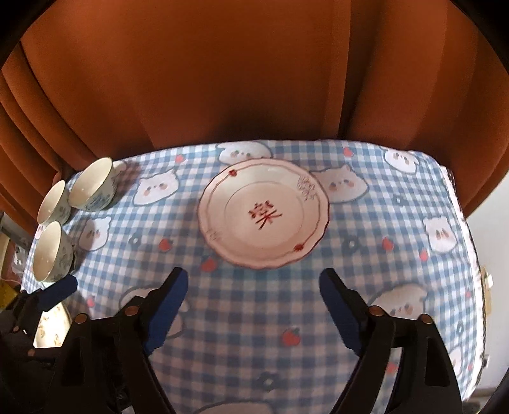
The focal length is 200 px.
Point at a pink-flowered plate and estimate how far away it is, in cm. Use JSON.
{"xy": [264, 211], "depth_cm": 27.8}
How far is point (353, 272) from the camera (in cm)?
22.8
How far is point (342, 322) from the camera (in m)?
0.08
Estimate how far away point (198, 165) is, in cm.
35.3
